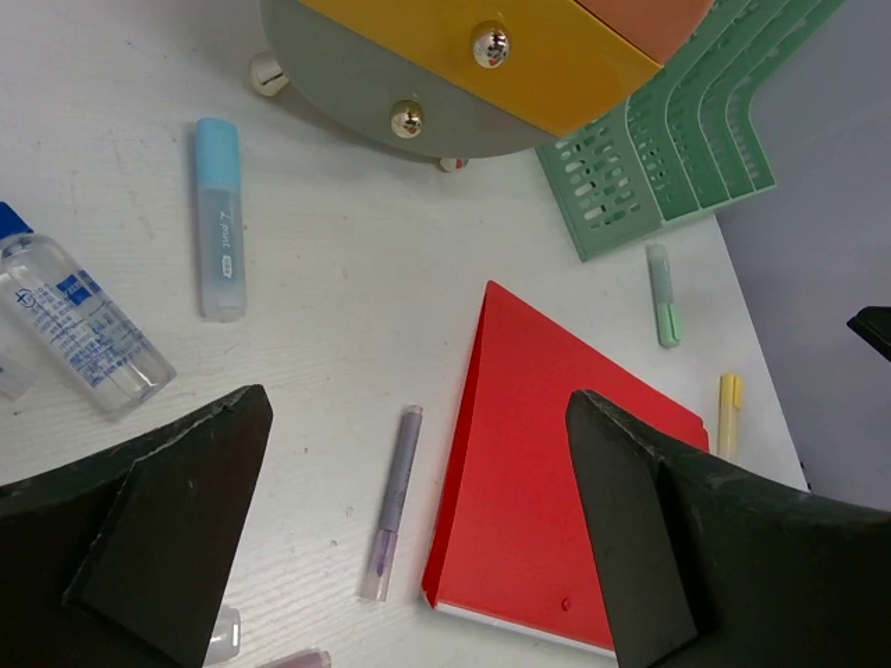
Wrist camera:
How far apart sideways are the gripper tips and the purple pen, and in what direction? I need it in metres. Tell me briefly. Measured sideways from the fingers, the position of the purple pen is 0.021 m left.
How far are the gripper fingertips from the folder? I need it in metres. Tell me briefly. From the fingertips, the distance to the folder comes to 0.306 m.
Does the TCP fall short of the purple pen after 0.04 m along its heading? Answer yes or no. Yes
